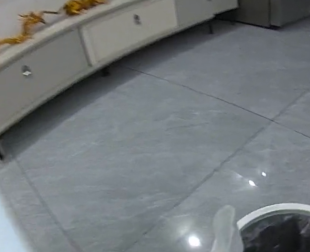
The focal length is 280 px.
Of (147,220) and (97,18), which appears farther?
(97,18)

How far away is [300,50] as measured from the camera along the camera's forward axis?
148.4cm

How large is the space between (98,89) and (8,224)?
1.29 meters

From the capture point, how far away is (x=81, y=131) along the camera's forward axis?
120.1 cm

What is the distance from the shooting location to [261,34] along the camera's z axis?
1767mm

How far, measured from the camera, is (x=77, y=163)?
3.388 ft

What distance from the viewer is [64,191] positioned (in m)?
0.93

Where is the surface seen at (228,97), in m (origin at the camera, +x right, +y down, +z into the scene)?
(0.305, -0.128, 1.171)

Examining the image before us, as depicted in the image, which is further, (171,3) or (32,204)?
(171,3)

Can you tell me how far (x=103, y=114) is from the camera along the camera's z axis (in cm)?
126.8

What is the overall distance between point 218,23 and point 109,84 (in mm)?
1059

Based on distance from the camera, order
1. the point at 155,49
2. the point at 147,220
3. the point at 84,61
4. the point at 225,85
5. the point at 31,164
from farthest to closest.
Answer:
the point at 155,49 → the point at 84,61 → the point at 225,85 → the point at 31,164 → the point at 147,220

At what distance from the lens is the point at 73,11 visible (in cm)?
136.6

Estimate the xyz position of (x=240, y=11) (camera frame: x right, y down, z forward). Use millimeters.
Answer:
(583, -886, 1935)

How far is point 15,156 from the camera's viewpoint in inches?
47.30

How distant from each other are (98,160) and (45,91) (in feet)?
1.72

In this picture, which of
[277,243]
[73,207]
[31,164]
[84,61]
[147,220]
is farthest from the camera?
[84,61]

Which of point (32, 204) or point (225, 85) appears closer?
point (32, 204)

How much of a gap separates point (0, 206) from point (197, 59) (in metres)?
1.42

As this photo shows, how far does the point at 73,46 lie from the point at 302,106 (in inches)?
42.03

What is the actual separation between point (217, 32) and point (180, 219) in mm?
1509

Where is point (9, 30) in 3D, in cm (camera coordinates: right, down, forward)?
(-78.1, -54.6, 130.0)

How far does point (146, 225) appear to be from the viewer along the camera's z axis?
2.424 ft
